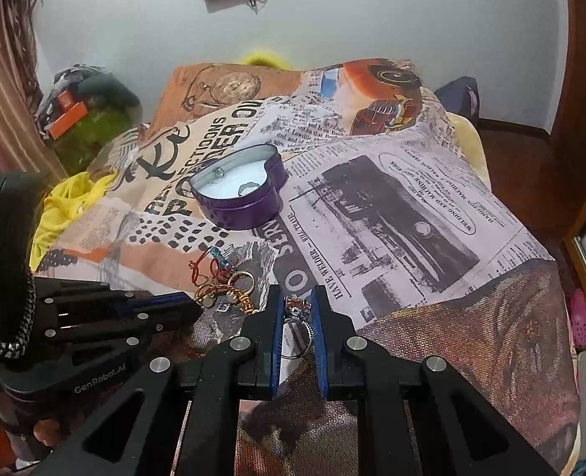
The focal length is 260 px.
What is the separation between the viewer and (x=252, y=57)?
3.844 ft

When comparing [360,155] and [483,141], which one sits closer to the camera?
[360,155]

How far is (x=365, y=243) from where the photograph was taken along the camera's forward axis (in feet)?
0.600

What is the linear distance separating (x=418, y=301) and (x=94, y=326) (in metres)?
0.189

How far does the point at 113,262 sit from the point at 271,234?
0.508ft

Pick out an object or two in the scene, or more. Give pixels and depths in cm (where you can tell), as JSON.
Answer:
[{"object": "stone", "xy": [296, 308]}, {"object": "bedspread", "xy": [385, 205], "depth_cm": 20.7}]

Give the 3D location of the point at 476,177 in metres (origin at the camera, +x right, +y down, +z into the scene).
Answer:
(0.203, -0.065, 0.226)

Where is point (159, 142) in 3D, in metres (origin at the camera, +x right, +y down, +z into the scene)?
(-0.224, -0.158, 0.370)

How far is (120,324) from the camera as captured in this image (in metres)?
0.119

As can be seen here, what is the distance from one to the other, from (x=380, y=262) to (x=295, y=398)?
0.102 metres

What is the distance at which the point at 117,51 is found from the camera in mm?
1053

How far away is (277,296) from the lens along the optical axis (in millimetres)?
112

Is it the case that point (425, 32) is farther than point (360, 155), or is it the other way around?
point (425, 32)

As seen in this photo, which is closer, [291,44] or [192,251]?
[192,251]

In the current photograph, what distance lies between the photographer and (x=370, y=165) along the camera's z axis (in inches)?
9.86

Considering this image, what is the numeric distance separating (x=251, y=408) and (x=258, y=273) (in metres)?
0.099

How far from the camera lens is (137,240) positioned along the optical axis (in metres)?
0.232

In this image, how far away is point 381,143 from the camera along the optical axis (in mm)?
283
